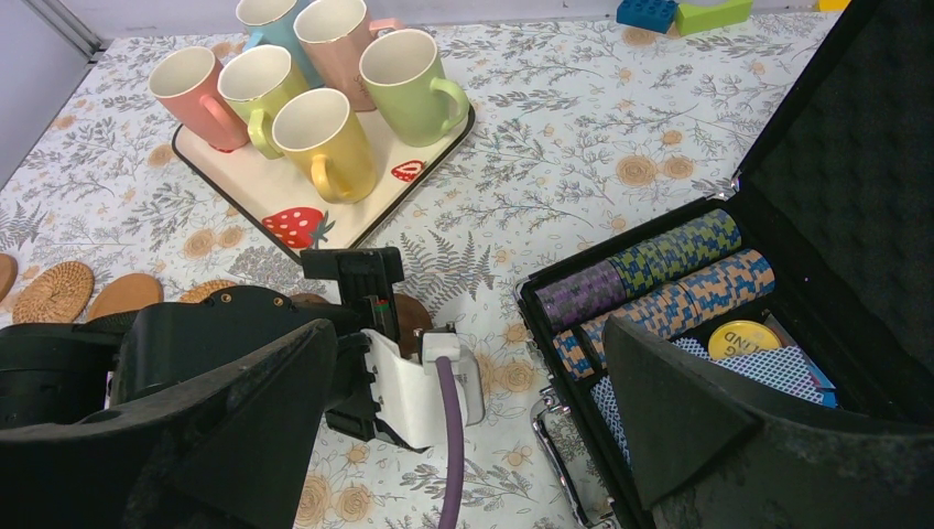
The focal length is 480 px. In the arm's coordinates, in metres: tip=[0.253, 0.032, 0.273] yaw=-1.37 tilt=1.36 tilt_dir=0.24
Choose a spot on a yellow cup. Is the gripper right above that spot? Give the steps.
Yellow cup: pixel (341, 159)
Spot straight below the gripper: (541, 442)
Error right in the image ~ -0.168 m
Error up in the image ~ 0.257 m
Image right, in the arm's axes = (cos(yaw), sin(yaw)) = (cos(-1.37), sin(-1.37)) = (0.199, -0.980)
Image up, in the arm's axes = (-sin(yaw), cos(yaw)) = (0.980, 0.199)
Move = error right * image right + error up * image up = -0.168 * (0.199, -0.980) + 0.257 * (0.980, 0.199) = (0.218, 0.216) m
Goal = tip + move = (0.253, 0.032) + (0.218, 0.216) = (0.471, 0.248) m
Length of the move = sqrt(0.218**2 + 0.216**2) = 0.307 m
Lined up (within 0.02 m)? 0.307 >= 0.02, so no
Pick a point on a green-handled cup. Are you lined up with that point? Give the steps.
Green-handled cup: pixel (413, 93)
Spot straight below the gripper: (541, 442)
Error right in the image ~ -0.094 m
Error up in the image ~ 0.315 m
Image right, in the arm's axes = (cos(yaw), sin(yaw)) = (cos(-1.37), sin(-1.37)) = (0.199, -0.980)
Image up, in the arm's axes = (-sin(yaw), cos(yaw)) = (0.980, 0.199)
Move = error right * image right + error up * image up = -0.094 * (0.199, -0.980) + 0.315 * (0.980, 0.199) = (0.290, 0.155) m
Goal = tip + move = (0.253, 0.032) + (0.290, 0.155) = (0.543, 0.187) m
Length of the move = sqrt(0.290**2 + 0.155**2) = 0.329 m
Lined up (within 0.02 m)? 0.329 >= 0.02, so no
